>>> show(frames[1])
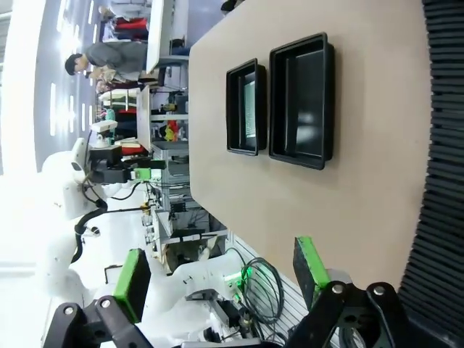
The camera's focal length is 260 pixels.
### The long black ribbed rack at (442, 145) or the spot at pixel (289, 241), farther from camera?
the spot at pixel (289, 241)

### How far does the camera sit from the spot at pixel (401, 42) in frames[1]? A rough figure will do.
23 centimetres

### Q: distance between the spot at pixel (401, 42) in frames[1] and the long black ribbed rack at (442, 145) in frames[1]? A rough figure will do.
13 centimetres

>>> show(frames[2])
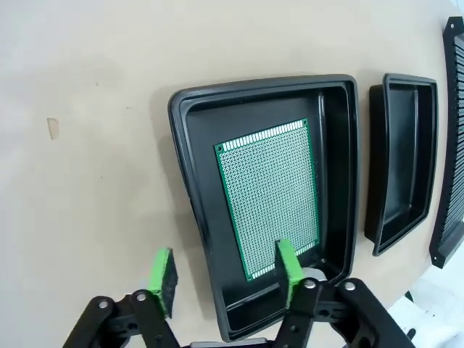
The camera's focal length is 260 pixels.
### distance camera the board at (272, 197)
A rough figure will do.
20 centimetres

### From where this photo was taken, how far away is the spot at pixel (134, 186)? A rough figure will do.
15 centimetres

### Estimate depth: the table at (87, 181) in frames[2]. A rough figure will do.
14 centimetres

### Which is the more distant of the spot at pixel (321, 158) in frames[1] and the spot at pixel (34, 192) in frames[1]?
the spot at pixel (34, 192) in frames[1]

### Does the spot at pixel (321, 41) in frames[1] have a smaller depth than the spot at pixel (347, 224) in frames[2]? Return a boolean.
false

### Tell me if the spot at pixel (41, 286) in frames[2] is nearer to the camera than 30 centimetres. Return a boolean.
true

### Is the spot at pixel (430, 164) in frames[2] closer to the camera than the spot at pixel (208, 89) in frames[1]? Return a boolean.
true

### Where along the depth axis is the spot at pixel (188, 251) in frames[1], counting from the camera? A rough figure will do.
290 centimetres

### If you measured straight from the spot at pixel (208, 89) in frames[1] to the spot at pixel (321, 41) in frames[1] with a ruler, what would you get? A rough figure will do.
52 centimetres

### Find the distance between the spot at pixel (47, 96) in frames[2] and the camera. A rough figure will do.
12 centimetres

